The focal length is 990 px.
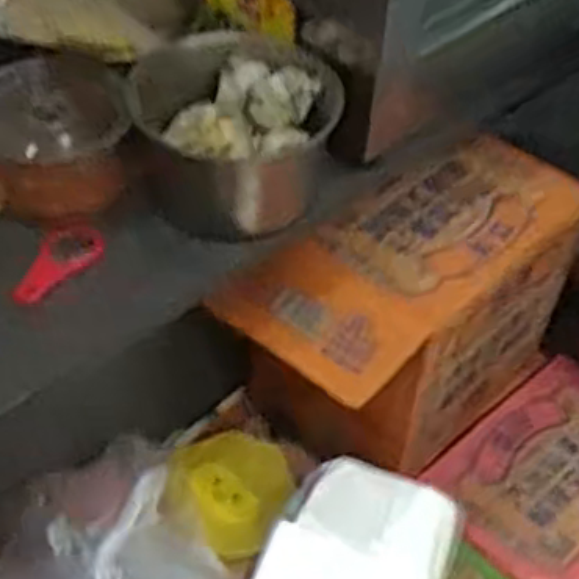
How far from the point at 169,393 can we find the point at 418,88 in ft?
1.27

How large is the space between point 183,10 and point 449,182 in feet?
0.94

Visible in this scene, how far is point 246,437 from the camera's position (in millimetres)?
1005

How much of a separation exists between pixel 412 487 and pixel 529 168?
1.085ft

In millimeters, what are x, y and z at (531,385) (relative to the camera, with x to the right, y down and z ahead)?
(267, 106, 1088)

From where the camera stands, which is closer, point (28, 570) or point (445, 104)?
point (28, 570)

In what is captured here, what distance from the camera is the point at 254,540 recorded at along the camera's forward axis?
94.1 centimetres

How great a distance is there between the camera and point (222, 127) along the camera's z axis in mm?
819

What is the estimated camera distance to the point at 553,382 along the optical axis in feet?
3.59

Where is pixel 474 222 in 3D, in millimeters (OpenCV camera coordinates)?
(170, -61, 911)

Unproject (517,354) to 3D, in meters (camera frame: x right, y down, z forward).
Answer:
(0.241, 0.069, 1.045)

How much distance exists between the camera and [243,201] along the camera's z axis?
2.568 ft

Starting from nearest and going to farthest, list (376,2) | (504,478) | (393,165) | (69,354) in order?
(69,354)
(376,2)
(393,165)
(504,478)

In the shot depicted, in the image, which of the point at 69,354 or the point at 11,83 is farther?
the point at 11,83

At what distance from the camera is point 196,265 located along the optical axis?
81.0cm

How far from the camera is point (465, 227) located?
90.6 centimetres

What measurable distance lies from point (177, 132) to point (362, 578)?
415 millimetres

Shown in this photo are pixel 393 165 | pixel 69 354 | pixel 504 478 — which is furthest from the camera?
pixel 504 478

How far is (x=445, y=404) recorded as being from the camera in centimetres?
95.5

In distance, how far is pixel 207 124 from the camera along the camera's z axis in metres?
0.83

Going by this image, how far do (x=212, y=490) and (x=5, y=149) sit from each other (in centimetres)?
37.9

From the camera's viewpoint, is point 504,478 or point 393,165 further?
point 504,478

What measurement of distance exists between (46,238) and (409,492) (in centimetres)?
39.3
